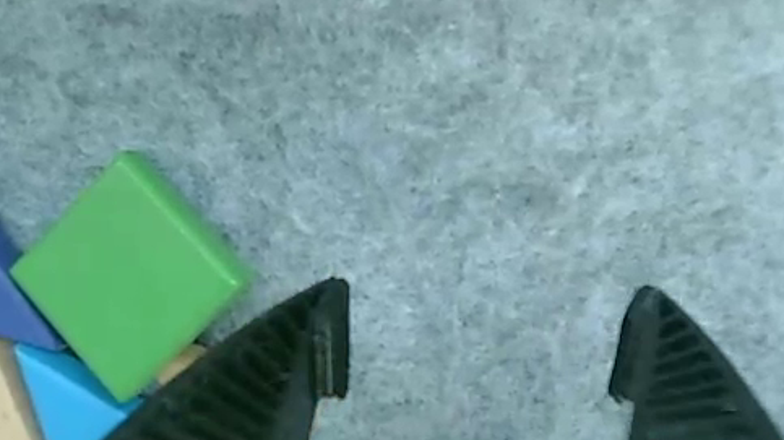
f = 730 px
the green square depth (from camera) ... 14.1 cm
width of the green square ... 3.5 cm
